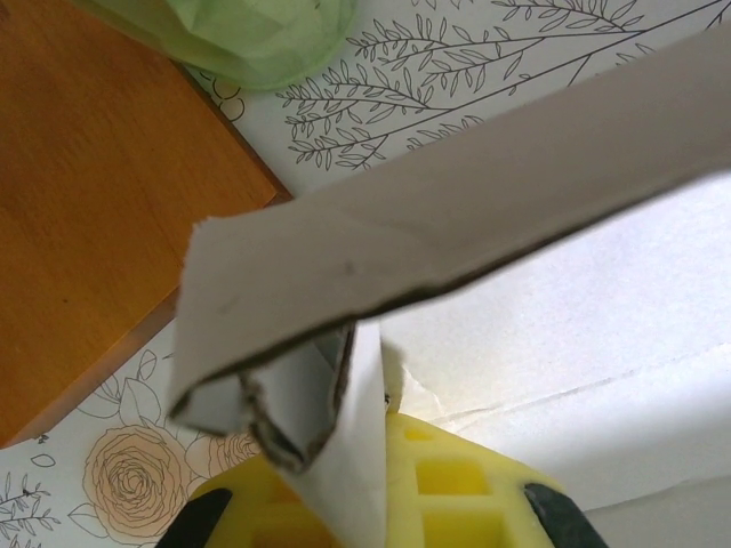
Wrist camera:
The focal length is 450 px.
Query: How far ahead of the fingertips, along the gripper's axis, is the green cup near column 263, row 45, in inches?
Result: Approx. 2.0 inches.
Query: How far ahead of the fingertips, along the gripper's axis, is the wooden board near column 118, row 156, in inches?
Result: Approx. 2.4 inches.
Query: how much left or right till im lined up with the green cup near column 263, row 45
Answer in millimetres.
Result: 28 millimetres left.
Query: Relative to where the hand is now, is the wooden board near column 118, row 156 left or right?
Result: Left.
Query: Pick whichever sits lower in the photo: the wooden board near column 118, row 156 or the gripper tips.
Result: The gripper tips.
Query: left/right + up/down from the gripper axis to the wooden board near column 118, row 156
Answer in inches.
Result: 3.0 inches left / 1.8 inches up.
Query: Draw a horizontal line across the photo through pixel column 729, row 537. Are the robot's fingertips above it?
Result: Yes.
